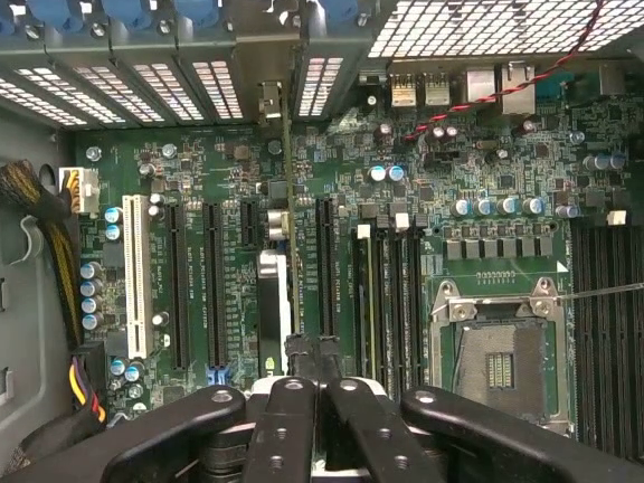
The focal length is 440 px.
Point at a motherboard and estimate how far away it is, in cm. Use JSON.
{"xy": [418, 251], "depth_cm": 23.9}
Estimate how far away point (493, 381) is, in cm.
24.2
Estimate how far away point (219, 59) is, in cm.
14.7
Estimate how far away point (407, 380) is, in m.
0.241
